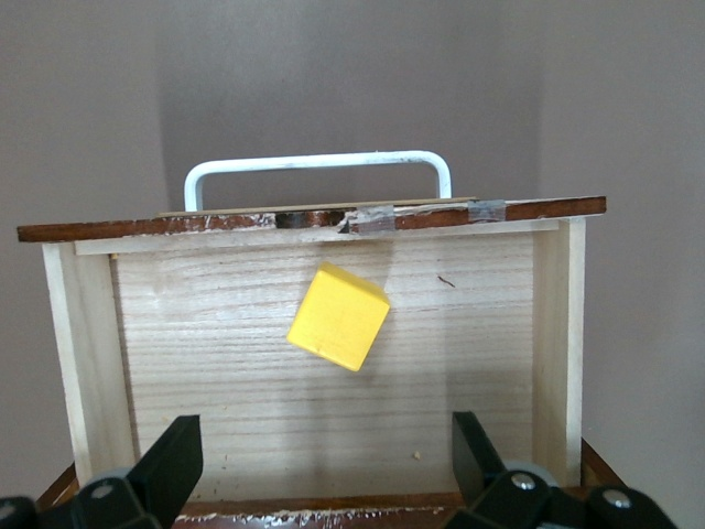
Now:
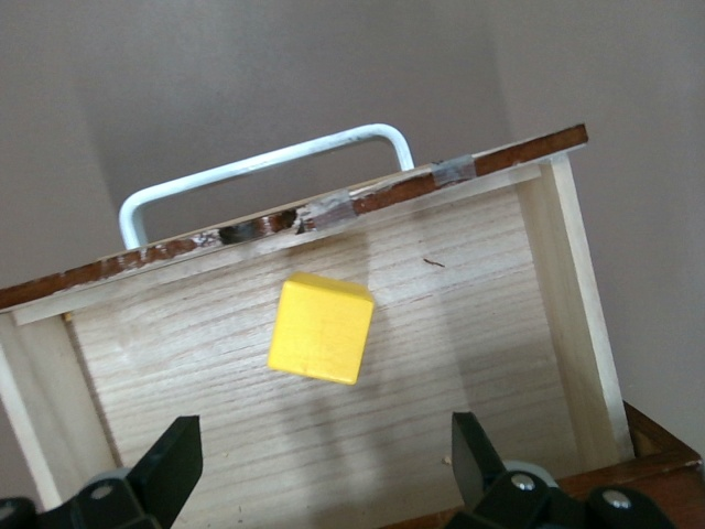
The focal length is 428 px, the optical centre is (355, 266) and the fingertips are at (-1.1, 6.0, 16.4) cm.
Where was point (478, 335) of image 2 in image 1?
[469, 353]
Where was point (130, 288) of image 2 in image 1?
[182, 244]
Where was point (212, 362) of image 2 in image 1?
[231, 323]
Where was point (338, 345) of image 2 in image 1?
[351, 335]
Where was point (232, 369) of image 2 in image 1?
[248, 334]
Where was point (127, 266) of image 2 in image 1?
[191, 227]
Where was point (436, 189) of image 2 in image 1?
[468, 223]
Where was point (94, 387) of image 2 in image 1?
[122, 322]
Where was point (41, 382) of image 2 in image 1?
[84, 308]
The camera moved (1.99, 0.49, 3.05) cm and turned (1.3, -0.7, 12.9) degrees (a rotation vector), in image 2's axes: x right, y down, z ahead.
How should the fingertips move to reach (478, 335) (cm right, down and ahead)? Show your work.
Match in image 1: (469, 353)
Lens distortion: small
Without the rotation = (469, 353) rotated by (-1.3, 0.7, -12.9) degrees = (493, 335)
Shift in x = 493 - 478 = 15 px
Pixels from centre = 493 - 355 = 138 px
Depth = (focal length × move right - pixels from centre × move ahead) / shift = (428 × 1.99 - 138 × 3.05) / 15 = (851.72 - 420.9) / 15 = 430.82 / 15 = 28.7 cm
Right of the camera = (x - centre x) × depth / focal length = (478 - 355) × 28.7 / 428 = 8.2 cm
Down from the camera = (y - centre y) × depth / focal length = (335 - 266) × 28.7 / 428 = 4.6 cm
Offset = (right, down, depth) - fingertips = (8.2, 4.6, 28.7) - (-1.1, 6.0, 16.4) = (9.3, -1.4, 12.3) cm
Would the fingertips close on that exact spot? no
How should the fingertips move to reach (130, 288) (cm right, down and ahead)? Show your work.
Match in image 1: (182, 244)
Lens distortion: small
Without the rotation = (182, 244) rotated by (-1.3, 0.7, -12.9) degrees = (189, 292)
Shift in x = 189 - 130 = 59 px
Pixels from centre = 189 - 355 = -166 px
Depth = (focal length × move right - pixels from centre × move ahead) / shift = (428 × 1.99 - (-166) × 3.05) / 59 = (851.72 - (-506.3)) / 59 = 1358.02 / 59 = 23.0 cm
Right of the camera = (x - centre x) × depth / focal length = (130 - 355) × 23.0 / 428 = -12.1 cm
Down from the camera = (y - centre y) × depth / focal length = (288 - 266) × 23.0 / 428 = 1.2 cm
Offset = (right, down, depth) - fingertips = (-12.1, 1.2, 23.0) - (-1.1, 6.0, 16.4) = (-11.0, -4.8, 6.6) cm
Would the fingertips close on that exact spot? no
